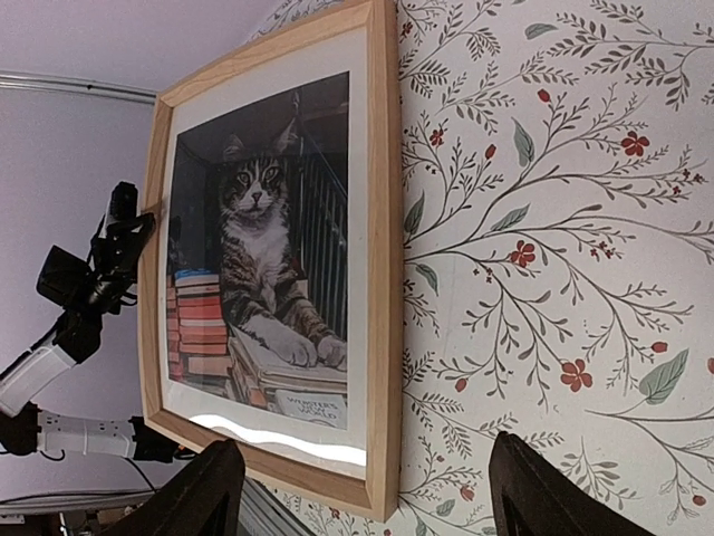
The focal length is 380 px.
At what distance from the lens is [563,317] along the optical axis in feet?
0.61

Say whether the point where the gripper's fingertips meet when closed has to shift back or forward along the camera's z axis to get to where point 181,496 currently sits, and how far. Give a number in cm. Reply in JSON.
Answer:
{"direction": "back", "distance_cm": 3.1}

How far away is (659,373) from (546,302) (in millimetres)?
76

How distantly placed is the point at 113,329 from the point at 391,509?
2.573 ft

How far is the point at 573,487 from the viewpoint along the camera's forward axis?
6.1 cm

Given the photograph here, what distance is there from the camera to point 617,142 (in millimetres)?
162

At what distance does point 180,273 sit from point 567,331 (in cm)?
40.5

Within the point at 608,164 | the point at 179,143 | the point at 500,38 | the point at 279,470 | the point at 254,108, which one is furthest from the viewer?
the point at 179,143

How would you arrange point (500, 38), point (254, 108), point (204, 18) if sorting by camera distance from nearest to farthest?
point (500, 38) → point (254, 108) → point (204, 18)

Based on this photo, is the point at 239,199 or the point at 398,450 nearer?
the point at 398,450

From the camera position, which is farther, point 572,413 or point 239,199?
point 239,199

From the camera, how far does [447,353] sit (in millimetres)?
247

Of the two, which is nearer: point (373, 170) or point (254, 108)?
point (373, 170)

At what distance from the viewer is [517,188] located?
211 millimetres

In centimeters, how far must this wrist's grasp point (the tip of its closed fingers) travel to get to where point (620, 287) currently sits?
15.4

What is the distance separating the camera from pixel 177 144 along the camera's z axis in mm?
441

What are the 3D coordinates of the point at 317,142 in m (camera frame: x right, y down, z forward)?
(-0.037, -0.107, 0.318)

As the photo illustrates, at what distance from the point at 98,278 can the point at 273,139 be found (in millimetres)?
301

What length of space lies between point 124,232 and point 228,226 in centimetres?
15.9

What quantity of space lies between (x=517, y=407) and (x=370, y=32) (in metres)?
0.30

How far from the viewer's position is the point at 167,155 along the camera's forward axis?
1.488 ft

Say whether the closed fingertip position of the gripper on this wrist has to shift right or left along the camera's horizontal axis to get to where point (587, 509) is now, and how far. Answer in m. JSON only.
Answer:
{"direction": "right", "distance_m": 0.042}

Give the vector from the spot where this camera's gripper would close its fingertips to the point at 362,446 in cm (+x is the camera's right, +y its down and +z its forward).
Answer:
(0.1, 9.4, 19.3)

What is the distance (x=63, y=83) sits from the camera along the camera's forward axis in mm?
635

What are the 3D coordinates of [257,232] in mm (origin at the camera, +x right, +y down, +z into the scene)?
(-97, -32, 352)

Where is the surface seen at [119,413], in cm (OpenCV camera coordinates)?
(-58.6, 36.1, 75.8)

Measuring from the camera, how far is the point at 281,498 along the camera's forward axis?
0.42 m
